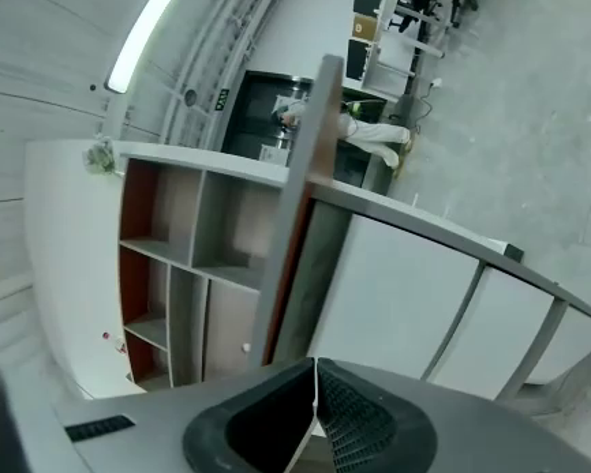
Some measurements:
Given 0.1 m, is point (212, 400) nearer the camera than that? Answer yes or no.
Yes
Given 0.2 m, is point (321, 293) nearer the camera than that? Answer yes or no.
Yes
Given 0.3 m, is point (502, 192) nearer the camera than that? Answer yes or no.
No
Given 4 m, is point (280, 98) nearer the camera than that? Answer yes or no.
Yes
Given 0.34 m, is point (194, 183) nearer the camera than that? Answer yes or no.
No
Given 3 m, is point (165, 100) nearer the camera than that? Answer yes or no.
Yes
